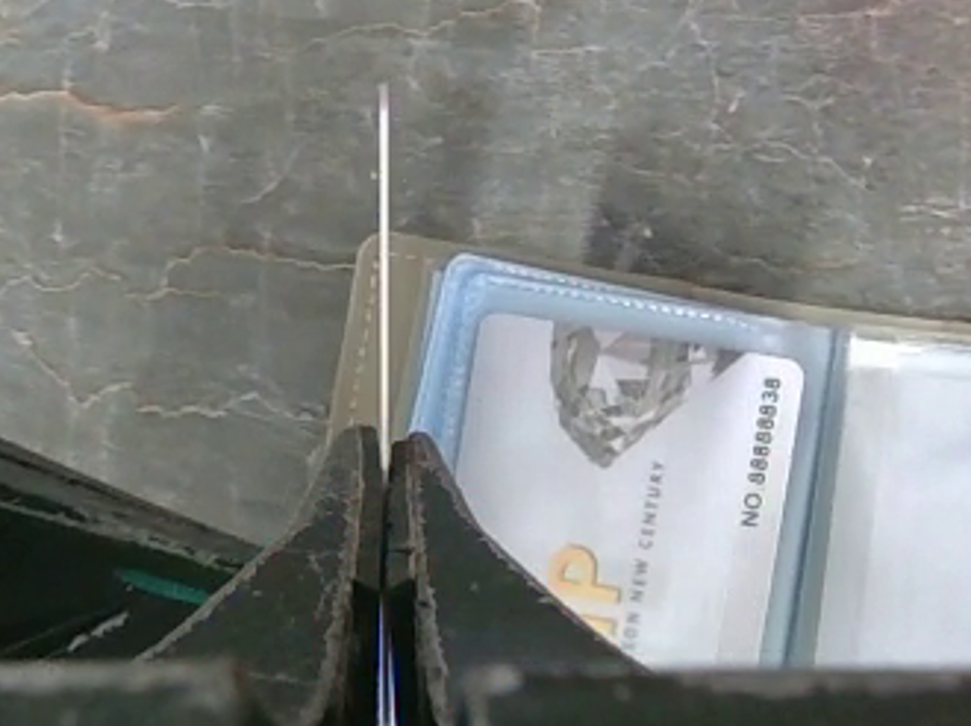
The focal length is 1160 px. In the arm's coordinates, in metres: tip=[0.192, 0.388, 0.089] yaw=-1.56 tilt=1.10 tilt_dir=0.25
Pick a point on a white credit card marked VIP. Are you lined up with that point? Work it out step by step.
White credit card marked VIP: at (625, 457)
Spot straight below the gripper: (515, 473)
Error right in the image ≈ 0.018 m
Error up in the image ≈ 0.003 m
Image right, in the arm's axes = (cos(yaw), sin(yaw)) = (cos(-1.56), sin(-1.56)) = (0.011, -1.000)
Image up, in the arm's axes = (-sin(yaw), cos(yaw)) = (1.000, 0.011)
Move = error right * image right + error up * image up = 0.018 * (0.011, -1.000) + 0.003 * (1.000, 0.011) = (0.003, -0.018) m
Goal = tip + move = (0.192, 0.388) + (0.003, -0.018) = (0.195, 0.370) m
Length of the move = sqrt(0.003^2 + (-0.018)^2) = 0.018 m
Lined up (within 0.02 m)? 0.018 < 0.02, so yes
